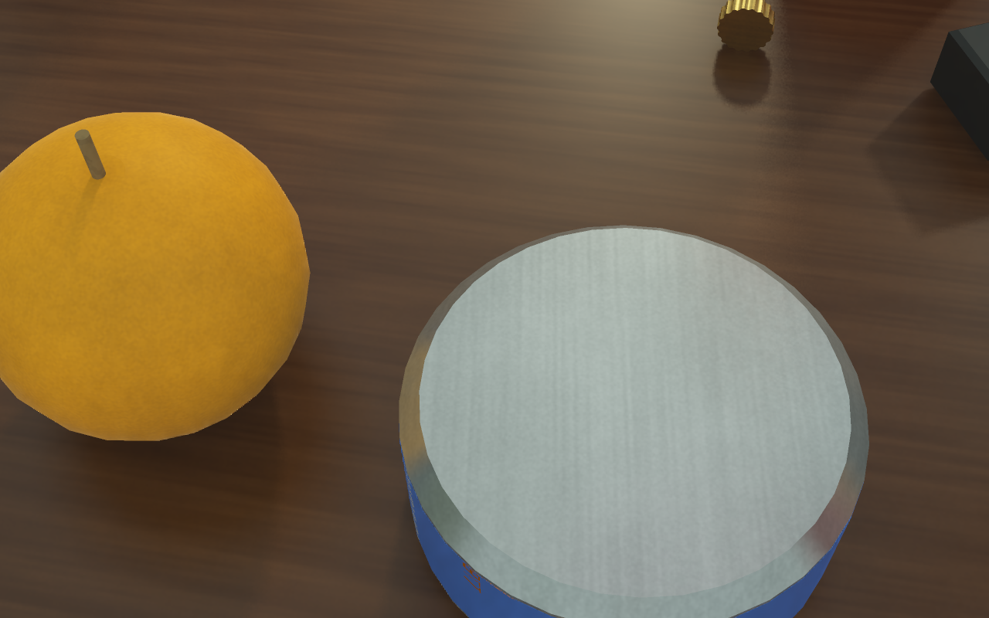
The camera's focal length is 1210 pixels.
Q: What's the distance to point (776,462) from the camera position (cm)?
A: Relative to the camera, point (776,462) sits at a depth of 20.9 cm.
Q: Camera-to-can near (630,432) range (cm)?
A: In camera coordinates, the can near (630,432) has a depth of 21.3 cm.
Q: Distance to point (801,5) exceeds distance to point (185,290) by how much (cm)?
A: From the viewpoint, point (801,5) is farther than point (185,290) by approximately 11.6 cm.
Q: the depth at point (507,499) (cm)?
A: The depth of point (507,499) is 20.6 cm.
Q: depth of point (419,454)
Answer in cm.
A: Measured from the camera, point (419,454) is 21.3 cm away.
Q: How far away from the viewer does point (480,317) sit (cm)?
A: The depth at point (480,317) is 22.8 cm.
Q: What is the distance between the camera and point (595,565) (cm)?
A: The distance between the lens and point (595,565) is 19.9 cm.
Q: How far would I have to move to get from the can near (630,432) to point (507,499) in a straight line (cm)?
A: Between the can near (630,432) and point (507,499), the distance is 2.5 cm.
